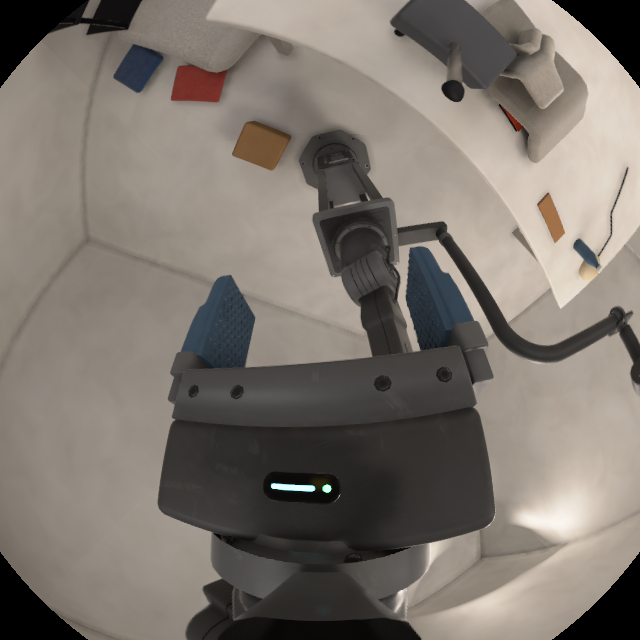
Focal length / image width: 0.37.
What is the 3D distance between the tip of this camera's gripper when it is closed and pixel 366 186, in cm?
58.1

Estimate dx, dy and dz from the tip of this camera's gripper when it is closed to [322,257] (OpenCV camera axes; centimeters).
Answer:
(1.7, -42.6, 152.7)

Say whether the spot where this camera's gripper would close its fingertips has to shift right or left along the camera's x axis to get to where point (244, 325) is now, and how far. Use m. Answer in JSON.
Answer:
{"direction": "left", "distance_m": 0.045}

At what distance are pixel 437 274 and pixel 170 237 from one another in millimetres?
1865

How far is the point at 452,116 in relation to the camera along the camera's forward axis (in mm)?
409

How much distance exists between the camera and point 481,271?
1716 millimetres

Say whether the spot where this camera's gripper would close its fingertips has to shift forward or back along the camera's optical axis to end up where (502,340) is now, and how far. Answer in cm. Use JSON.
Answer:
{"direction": "forward", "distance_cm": 19.3}

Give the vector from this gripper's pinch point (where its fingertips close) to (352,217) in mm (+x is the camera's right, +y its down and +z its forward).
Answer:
(71, -210, 366)

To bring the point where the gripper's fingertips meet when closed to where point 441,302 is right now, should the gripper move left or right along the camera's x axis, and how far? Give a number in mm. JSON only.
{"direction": "right", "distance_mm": 45}

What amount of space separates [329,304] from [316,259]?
483 millimetres

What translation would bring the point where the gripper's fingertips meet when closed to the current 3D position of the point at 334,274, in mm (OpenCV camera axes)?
(37, -103, 498)

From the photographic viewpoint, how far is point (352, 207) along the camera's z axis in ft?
1.57

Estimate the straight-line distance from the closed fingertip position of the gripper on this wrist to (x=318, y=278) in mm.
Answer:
1705

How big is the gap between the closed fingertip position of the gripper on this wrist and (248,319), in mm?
49

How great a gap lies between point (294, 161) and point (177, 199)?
802 mm

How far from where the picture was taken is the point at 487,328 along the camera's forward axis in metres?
2.36

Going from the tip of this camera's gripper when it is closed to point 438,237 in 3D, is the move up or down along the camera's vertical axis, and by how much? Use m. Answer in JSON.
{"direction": "up", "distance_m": 0.191}

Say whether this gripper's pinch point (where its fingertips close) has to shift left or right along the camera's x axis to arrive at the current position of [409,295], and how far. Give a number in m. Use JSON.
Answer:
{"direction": "right", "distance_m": 0.047}

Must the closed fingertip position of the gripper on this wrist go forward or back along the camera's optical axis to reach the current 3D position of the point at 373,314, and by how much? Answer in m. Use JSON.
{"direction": "forward", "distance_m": 0.254}

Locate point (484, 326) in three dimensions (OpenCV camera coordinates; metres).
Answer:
(1.921, 0.076, 2.324)
